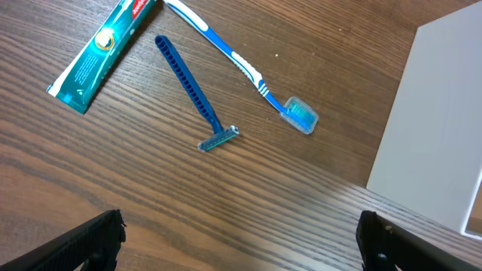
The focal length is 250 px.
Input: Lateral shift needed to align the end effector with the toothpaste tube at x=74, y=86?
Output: left 14.8cm
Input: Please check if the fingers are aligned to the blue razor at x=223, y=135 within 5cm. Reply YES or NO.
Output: YES
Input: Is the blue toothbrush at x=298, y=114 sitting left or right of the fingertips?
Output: right
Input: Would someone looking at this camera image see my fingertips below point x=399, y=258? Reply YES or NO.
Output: NO
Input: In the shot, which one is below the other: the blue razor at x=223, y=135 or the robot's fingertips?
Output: the robot's fingertips
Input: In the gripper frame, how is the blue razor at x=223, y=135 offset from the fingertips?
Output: left 1.7cm / down 2.7cm / forward 13.4cm
